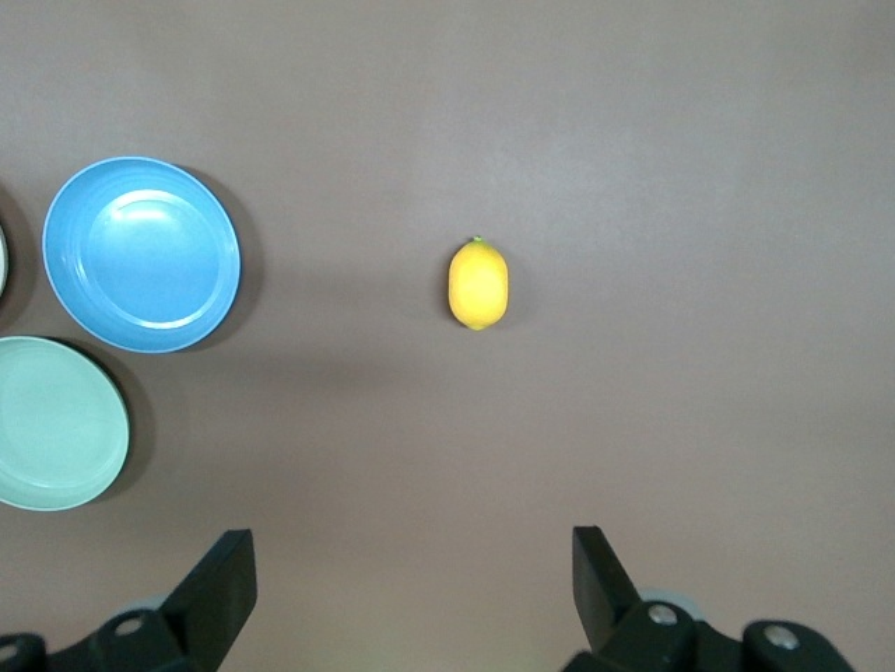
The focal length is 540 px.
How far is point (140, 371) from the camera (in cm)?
59.4
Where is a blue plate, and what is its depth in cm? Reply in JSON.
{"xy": [141, 245], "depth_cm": 55.8}
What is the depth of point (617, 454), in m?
0.613
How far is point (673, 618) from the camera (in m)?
0.102
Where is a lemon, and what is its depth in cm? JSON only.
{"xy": [477, 276], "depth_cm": 51.4}
